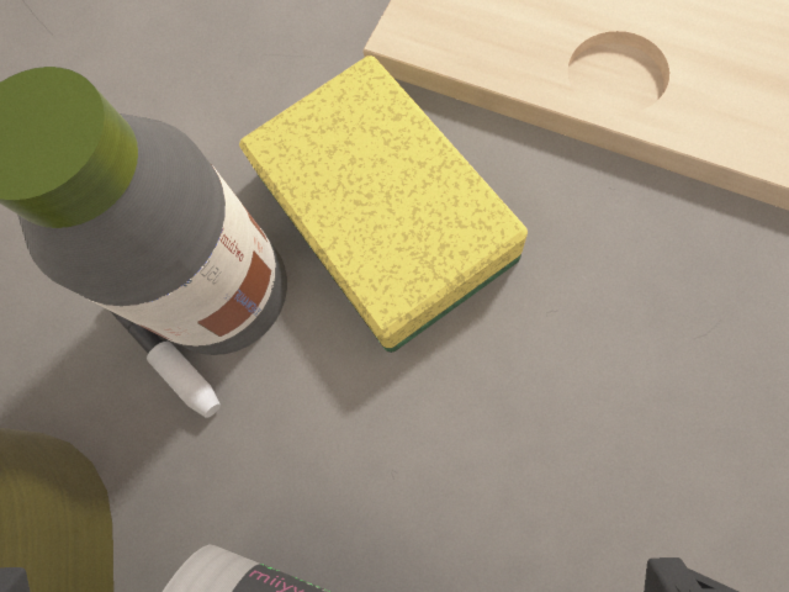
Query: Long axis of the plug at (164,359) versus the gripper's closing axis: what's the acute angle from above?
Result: 45 degrees
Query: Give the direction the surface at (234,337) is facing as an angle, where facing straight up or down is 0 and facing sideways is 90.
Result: 89 degrees
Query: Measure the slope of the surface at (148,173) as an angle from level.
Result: 61 degrees
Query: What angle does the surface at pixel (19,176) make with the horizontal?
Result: 0 degrees
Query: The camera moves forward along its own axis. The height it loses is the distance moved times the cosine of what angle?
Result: 18 degrees
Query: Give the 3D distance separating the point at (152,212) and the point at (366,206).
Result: 7.3 centimetres
